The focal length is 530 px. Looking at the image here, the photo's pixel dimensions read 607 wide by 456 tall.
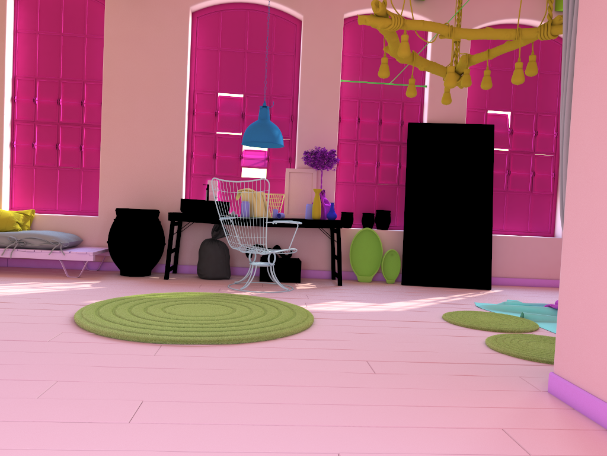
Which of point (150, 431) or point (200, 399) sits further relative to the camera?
point (200, 399)

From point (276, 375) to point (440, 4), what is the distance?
6154 mm

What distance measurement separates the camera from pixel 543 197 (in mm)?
7647

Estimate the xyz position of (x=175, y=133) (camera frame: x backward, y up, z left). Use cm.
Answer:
(-699, 133, 171)

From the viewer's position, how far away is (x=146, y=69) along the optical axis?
6.93 m

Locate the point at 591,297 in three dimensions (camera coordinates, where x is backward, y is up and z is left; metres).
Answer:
(-2.51, -0.30, -1.38)

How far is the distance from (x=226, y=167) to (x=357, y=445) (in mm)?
5647

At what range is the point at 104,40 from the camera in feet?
22.6

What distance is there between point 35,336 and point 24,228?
3847 mm

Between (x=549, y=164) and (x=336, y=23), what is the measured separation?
3.65 metres

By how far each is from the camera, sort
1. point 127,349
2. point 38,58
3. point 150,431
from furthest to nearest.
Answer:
point 38,58 → point 127,349 → point 150,431

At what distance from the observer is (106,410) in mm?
2279

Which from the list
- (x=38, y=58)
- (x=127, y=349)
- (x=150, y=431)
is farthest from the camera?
(x=38, y=58)

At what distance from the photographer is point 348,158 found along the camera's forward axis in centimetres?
740

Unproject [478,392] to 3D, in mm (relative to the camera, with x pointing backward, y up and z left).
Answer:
(-2756, -830, -915)

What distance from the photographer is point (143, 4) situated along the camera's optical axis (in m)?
6.89

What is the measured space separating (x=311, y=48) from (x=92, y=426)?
6009 mm

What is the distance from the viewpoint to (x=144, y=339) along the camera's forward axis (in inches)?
135

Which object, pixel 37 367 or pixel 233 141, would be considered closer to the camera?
pixel 37 367

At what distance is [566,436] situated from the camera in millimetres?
2239

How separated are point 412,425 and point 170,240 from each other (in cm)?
467

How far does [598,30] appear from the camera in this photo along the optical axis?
100 inches

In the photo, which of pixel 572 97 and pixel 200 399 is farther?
pixel 572 97
